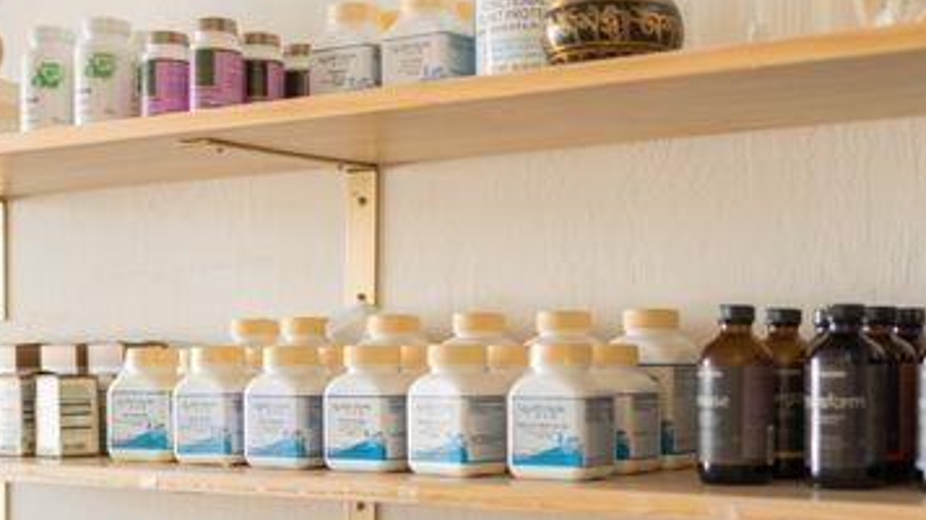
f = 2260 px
Q1. How far does the small ceramic bowl seen at (609, 27) lie from the point of view of this shot?
A1. Approx. 174 cm.

Q2. From this vantage point, how far off is the brown glass bottle with label seen at (737, 404)?
A2. Approx. 175 cm.

Q3. in the picture how much farther away point (310, 204) is than point (771, 448)
A3. Approx. 45 cm.

Q4. the camera and the white supplement bottle seen at (669, 378) less than 300 cm apart?
A4. Yes.

Q5. What's the camera's distance to point (732, 375)?
A5. Approx. 174 cm.

Q6. Need depth of point (443, 412) from the camera.
A6. Approx. 185 cm.

Q7. Report the point-to-point distance between the small ceramic bowl seen at (609, 27) and the white supplement bottle seen at (669, 378).
A7. Approx. 31 cm.

